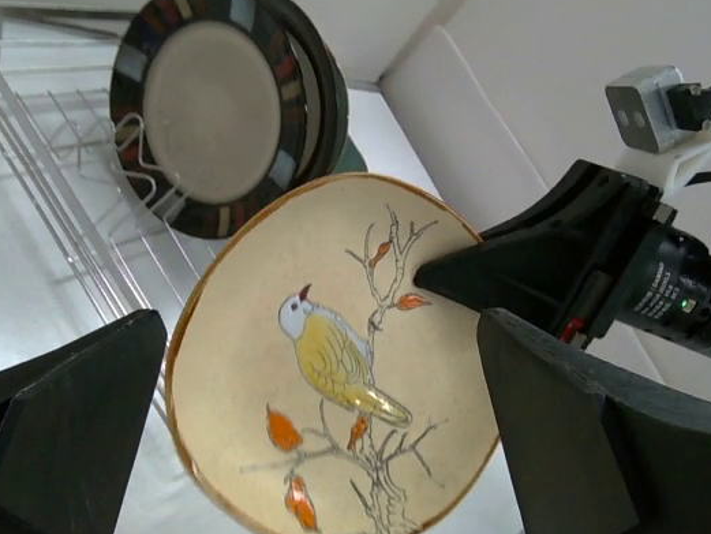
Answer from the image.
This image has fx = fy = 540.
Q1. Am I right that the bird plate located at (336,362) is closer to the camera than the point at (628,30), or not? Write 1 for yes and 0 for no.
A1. 1

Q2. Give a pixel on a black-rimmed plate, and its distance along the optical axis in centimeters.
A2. (210,103), 47 centimeters

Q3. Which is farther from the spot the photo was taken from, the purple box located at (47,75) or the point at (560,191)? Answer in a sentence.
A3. There isn't a purple box in this view.

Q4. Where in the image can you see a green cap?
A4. I can't spot any green cap.

